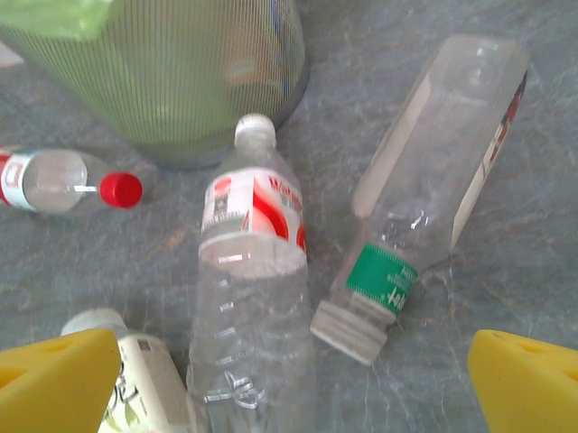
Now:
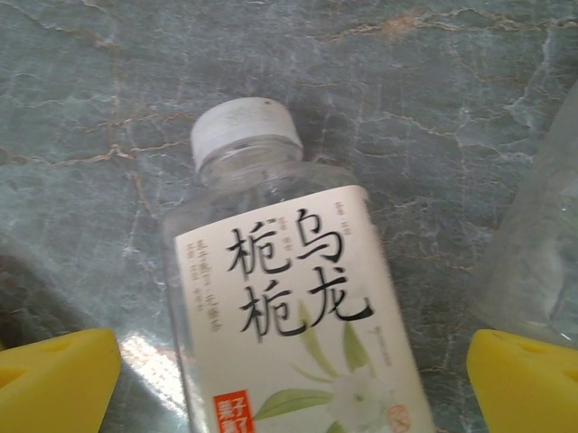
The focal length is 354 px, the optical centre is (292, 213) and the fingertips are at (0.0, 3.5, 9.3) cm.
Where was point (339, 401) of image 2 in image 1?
out of view
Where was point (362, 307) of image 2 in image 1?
[133, 391]
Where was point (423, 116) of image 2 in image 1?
[192, 281]
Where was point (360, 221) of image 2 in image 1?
[131, 352]
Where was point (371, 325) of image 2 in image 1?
[137, 398]
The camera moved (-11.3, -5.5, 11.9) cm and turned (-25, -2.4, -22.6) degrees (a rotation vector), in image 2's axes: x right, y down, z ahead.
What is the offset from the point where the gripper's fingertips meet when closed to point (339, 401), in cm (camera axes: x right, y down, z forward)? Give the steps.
Same point in image 1: out of view, so can't triangulate
Estimated depth ≈ 9.0 cm
Right of the camera = (x − centre x) × depth / focal length = (339 − 292) × 9.0 / 354 = 1.2 cm
Down from the camera = (y − centre y) × depth / focal length = (401 − 213) × 9.0 / 354 = 4.8 cm
From the fingertips = (right, down, depth) − fingertips = (1.2, 4.8, 9.0) − (0.0, 3.5, 9.3) = (1.2, 1.3, -0.3) cm
Between the fingers? maybe
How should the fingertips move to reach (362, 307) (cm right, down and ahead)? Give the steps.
Same point in image 1: (133, 391)
Lens distortion: small
Without the rotation = (133, 391) rotated by (25, 2.4, 22.6) degrees = (139, 163)
Disparity in x = 139 − 362 = -223 px
Pixels from centre = 139 − 292 = -153 px
Depth = (focal length × move right − pixels from centre × move ahead) / disparity = (354 × (-11.3) − (-153) × 11.9) / (-223) = (-4000.2 − (-1820.7)) / (-223) = -2179.5 / (-223) = 9.8 cm
Right of the camera = (x − centre x) × depth / focal length = (362 − 292) × 9.8 / 354 = 1.9 cm
Down from the camera = (y − centre y) × depth / focal length = (307 − 213) × 9.8 / 354 = 2.6 cm
From the fingertips = (right, down, depth) − fingertips = (1.9, 2.6, 9.8) − (0.0, 3.5, 9.3) = (1.9, -0.9, 0.5) cm
Between the fingers? maybe
